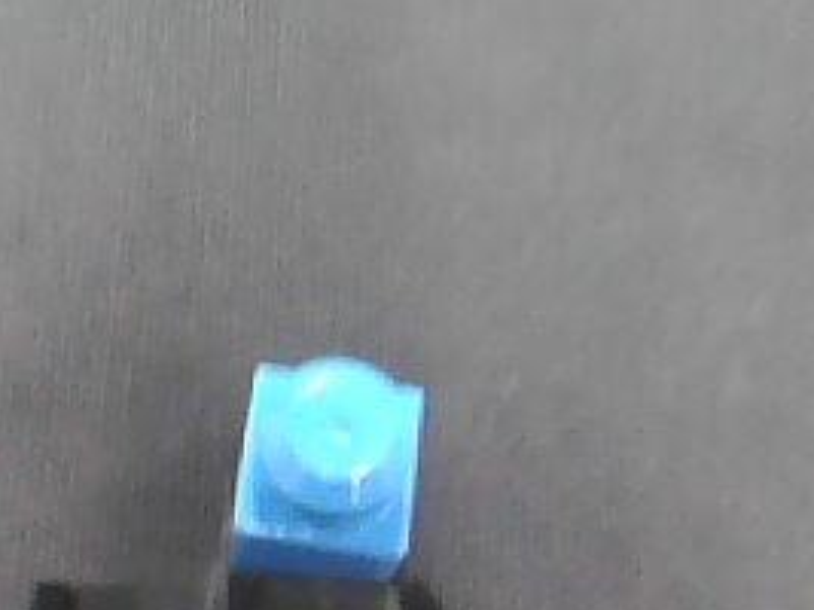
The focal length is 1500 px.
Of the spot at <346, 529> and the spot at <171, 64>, the spot at <346, 529> is higher.
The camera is thirty-one centimetres above the work surface.
